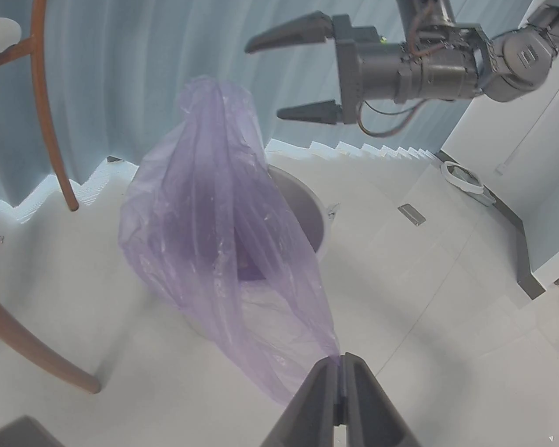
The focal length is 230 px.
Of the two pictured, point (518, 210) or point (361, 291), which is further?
point (518, 210)

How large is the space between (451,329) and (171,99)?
0.969m

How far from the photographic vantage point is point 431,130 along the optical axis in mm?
1405

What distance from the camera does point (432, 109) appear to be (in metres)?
1.187

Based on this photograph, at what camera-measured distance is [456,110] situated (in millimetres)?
1367

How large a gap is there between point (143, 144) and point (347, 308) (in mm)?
654

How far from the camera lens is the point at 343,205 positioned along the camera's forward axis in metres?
0.768

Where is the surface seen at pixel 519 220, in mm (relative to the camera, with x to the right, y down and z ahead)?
(2041, -70, 1286)

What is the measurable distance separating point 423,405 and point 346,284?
325 millimetres

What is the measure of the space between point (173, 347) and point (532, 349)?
3.726 ft

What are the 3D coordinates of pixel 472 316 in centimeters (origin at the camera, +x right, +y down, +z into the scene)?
(59.2, 29.2, 51.4)

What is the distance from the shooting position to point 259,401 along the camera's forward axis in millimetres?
307

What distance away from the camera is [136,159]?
59.2 cm

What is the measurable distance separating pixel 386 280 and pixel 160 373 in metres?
0.554

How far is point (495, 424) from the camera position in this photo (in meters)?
0.257

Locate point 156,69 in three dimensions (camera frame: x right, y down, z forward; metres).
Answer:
(-0.309, -0.362, 0.474)

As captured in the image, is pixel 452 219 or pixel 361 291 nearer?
pixel 361 291

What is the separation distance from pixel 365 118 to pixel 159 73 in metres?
0.907

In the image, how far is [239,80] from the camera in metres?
0.625

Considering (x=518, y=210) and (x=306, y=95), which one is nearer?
(x=306, y=95)

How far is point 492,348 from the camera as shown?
0.431 meters

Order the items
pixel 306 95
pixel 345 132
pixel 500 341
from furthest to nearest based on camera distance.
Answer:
pixel 345 132
pixel 306 95
pixel 500 341

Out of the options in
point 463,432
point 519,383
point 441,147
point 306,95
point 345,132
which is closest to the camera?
point 463,432
